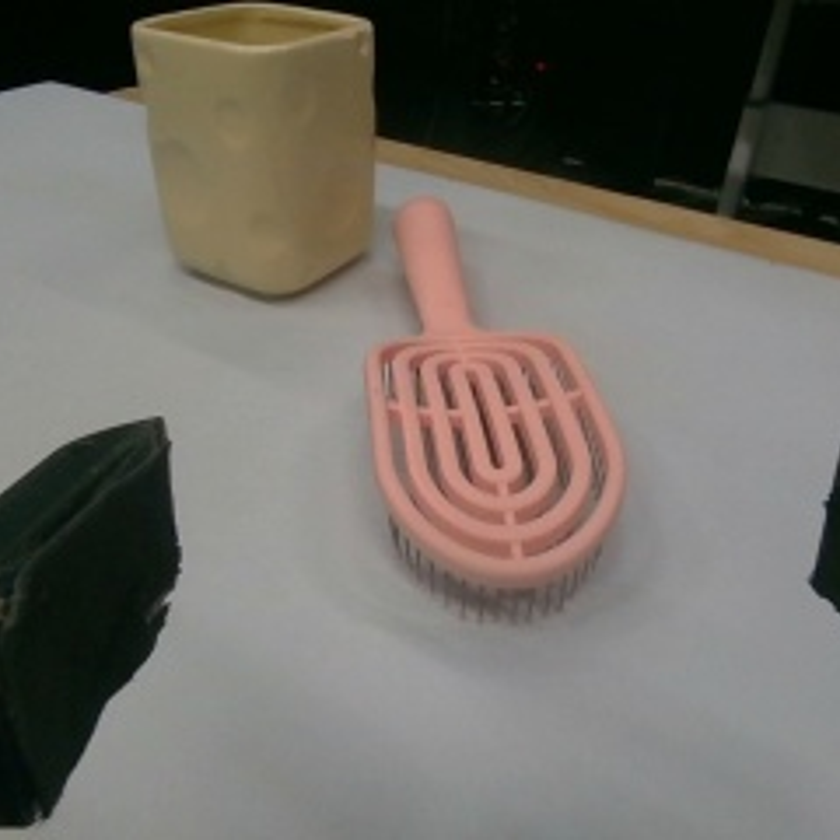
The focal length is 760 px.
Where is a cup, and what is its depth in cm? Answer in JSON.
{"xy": [253, 68], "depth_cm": 28.9}
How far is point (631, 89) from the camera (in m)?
1.696
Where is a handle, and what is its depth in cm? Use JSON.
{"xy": [421, 222], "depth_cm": 35.0}
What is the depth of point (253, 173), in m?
0.313
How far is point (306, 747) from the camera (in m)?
0.184
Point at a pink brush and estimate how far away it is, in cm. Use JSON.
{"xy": [498, 463], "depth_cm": 22.9}
